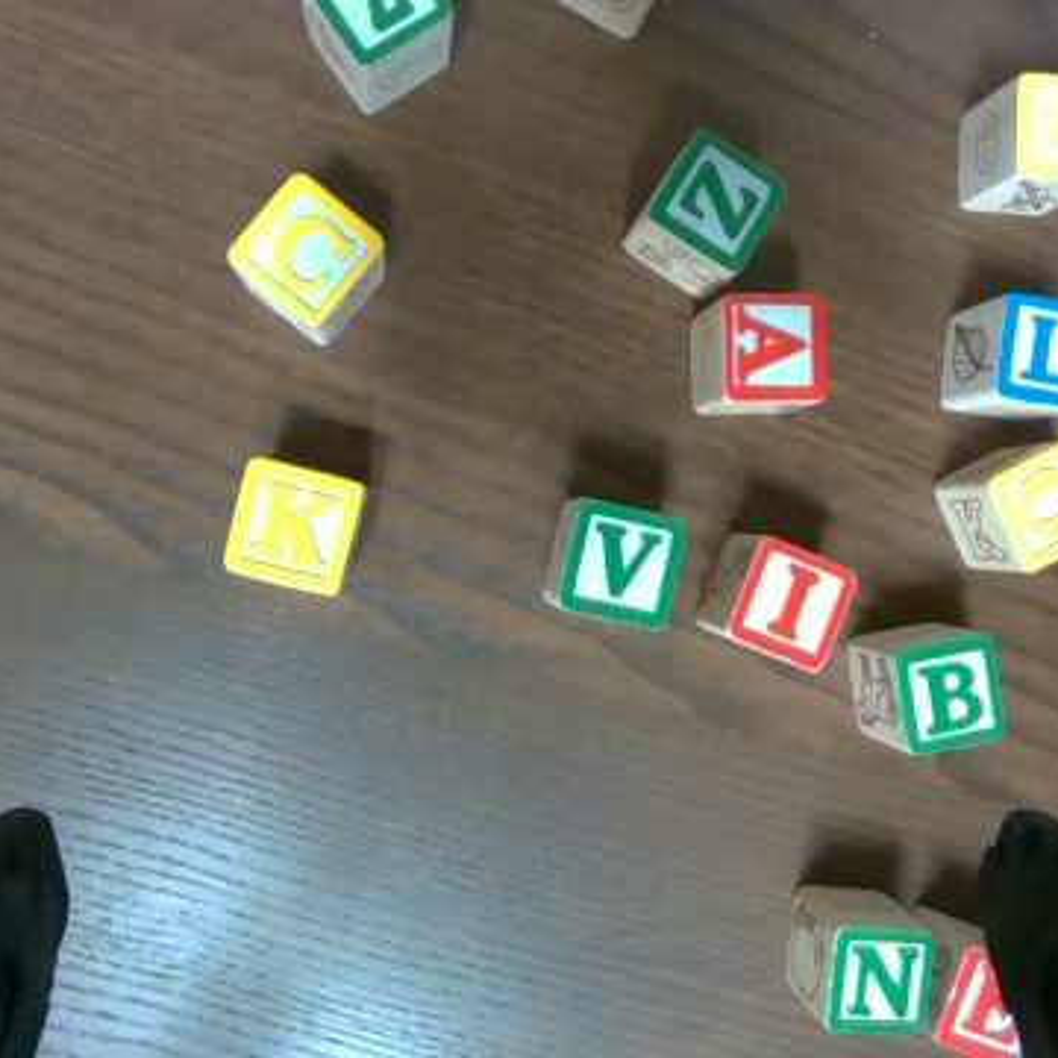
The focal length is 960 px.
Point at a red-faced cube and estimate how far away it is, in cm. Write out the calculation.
Location: (759, 333)
Edges: (692, 354), (824, 354)
Apparent span = 824 - 692 = 132 px
Actual span ~ 3.6 cm
Distance from the camera = focal length * actual span / apparent span = 960 * 3.6 / 132 = 26.2 cm
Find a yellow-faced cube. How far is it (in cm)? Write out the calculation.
Location: (310, 251)
Edges: (271, 307), (350, 213)
Apparent span = sqrt((350 - 271)**2 + (307 - 213)**2) = 123 px
Actual span ~ 3.2 cm
Distance from the camera = focal length * actual span / apparent span = 960 * 3.2 / 123 = 25.0 cm
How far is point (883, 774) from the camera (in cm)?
29.5
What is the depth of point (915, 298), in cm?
29.5
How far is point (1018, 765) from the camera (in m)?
0.300
